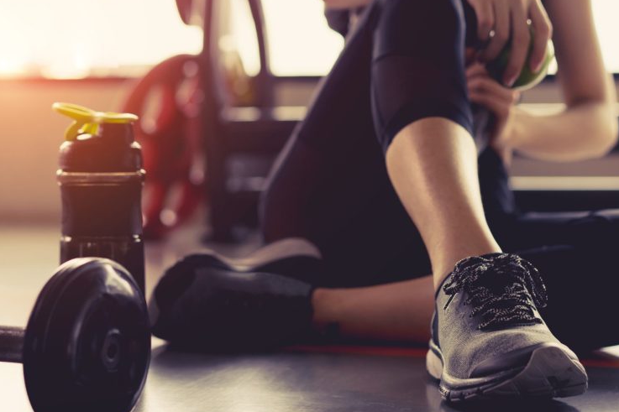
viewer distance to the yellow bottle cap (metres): 1.28
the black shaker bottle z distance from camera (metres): 1.31
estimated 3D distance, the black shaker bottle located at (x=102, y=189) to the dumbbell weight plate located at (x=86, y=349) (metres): 0.30
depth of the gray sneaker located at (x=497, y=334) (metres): 1.15
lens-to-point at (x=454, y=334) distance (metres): 1.19
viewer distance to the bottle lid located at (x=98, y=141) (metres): 1.30
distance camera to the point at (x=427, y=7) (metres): 1.32
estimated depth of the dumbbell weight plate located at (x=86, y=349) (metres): 1.04
